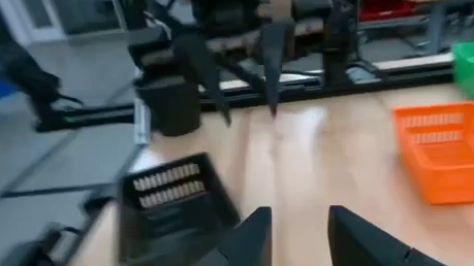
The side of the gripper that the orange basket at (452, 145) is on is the right.
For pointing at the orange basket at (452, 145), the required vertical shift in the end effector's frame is down.
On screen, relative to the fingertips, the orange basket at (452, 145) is higher.
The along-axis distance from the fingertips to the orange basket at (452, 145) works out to 33.2 centimeters.
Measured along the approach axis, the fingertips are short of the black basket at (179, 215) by 25.6 centimeters.
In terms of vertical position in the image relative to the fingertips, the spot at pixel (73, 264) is further down.
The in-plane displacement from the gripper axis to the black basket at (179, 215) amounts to 11.5 centimeters to the left and 14.5 centimeters down.
